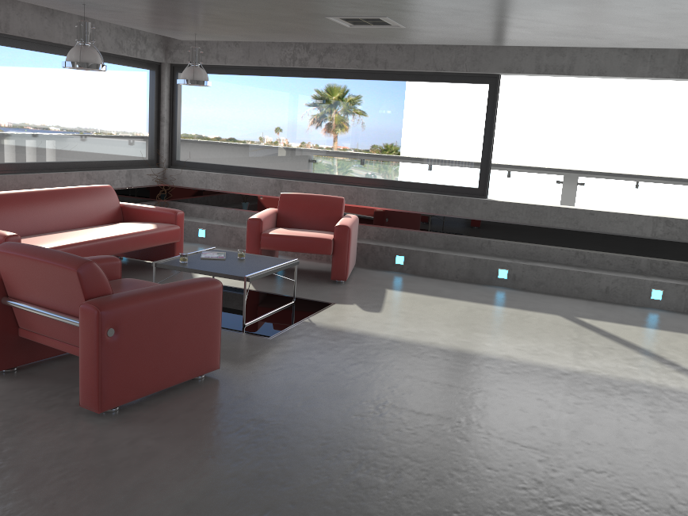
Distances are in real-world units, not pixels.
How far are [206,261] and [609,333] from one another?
3.79 m

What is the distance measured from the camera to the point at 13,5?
24.4ft

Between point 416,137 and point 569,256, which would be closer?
point 569,256

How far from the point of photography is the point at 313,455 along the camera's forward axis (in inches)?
145

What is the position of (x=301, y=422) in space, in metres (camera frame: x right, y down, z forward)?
(-0.25, 0.96, 4.09)

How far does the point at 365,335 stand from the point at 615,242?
379 cm

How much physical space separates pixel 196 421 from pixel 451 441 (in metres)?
1.46

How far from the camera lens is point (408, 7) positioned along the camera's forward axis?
543cm

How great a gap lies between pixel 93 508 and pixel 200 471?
0.56m

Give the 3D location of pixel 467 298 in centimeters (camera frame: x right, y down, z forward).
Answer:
(132, 44, 759)

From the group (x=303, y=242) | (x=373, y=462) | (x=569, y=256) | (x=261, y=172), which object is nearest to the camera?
(x=373, y=462)

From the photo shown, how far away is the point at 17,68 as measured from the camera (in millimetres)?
7772

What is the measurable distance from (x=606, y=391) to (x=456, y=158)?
4.49m

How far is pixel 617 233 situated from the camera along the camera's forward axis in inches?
321

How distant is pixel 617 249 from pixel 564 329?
206cm

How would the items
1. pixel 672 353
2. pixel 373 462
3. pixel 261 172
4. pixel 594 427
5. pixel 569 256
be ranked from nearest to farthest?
pixel 373 462 → pixel 594 427 → pixel 672 353 → pixel 569 256 → pixel 261 172

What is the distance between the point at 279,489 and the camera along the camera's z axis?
3319 millimetres

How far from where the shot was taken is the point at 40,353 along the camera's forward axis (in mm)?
4658

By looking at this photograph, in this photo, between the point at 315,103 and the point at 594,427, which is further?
the point at 315,103

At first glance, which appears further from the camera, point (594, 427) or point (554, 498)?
point (594, 427)

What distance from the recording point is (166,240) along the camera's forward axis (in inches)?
302

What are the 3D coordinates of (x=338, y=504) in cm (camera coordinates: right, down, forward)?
(-3, 114, 323)

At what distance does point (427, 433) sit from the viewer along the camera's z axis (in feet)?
13.4
